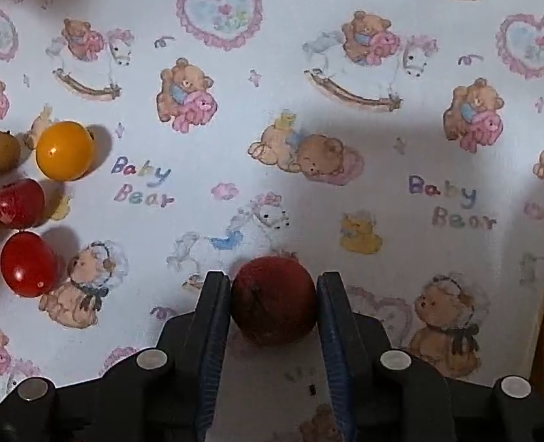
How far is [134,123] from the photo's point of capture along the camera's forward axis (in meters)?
0.181

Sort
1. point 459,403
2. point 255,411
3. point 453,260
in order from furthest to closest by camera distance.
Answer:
point 453,260
point 255,411
point 459,403

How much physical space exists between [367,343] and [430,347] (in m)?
0.043

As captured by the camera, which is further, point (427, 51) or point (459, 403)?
point (427, 51)

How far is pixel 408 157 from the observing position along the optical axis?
163mm

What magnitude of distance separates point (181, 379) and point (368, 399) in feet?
0.125

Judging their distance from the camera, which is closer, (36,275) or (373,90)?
(36,275)

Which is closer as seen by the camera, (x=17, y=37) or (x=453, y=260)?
(x=453, y=260)

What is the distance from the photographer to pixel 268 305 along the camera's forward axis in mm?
113

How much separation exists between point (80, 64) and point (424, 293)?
0.183 meters

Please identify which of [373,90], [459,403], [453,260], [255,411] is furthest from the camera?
[373,90]

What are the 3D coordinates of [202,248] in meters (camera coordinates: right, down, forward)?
(-0.026, 0.010, 0.147)

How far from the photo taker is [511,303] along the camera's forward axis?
12.3 centimetres

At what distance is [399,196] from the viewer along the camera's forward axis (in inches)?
6.07

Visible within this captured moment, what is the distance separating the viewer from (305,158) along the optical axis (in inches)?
6.61

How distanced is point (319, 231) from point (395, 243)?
0.029m

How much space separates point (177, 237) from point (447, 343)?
0.343 ft

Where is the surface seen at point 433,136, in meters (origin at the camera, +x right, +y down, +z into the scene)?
(0.071, -0.036, 0.162)

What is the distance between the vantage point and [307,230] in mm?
149

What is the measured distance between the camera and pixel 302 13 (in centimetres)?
13.8

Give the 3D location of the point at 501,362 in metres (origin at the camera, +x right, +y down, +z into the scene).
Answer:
(0.076, 0.049, 0.112)

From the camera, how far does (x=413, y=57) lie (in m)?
0.144

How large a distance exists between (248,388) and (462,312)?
0.245 feet
